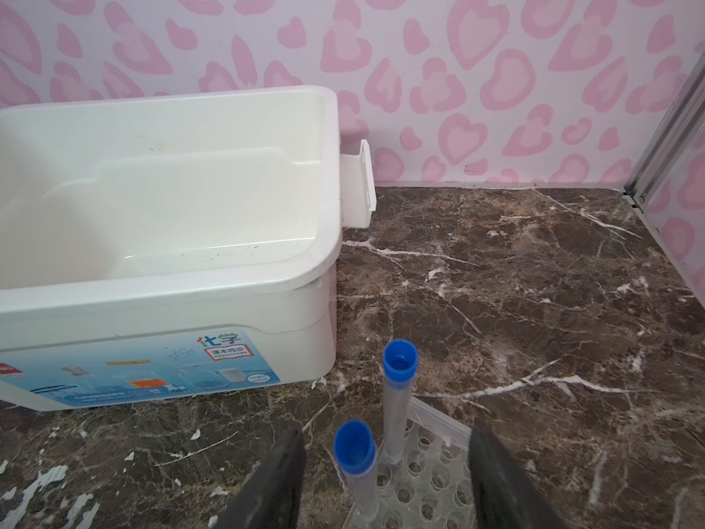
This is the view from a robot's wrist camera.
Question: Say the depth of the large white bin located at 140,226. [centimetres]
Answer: Depth: 37.3 cm.

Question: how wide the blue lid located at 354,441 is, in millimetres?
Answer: Around 15 mm across.

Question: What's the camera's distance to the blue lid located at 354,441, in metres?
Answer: The camera is 0.120 m from the blue lid located at 354,441.

